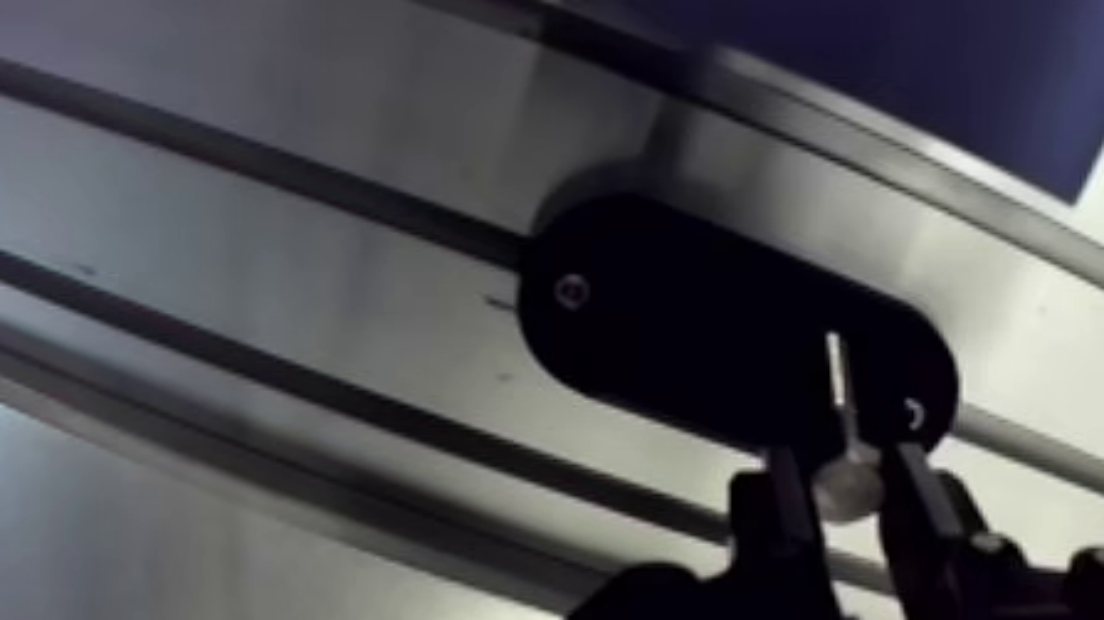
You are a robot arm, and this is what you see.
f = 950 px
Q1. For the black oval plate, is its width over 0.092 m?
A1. no

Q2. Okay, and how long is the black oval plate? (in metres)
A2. 0.105 m

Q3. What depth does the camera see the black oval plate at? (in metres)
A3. 0.205 m

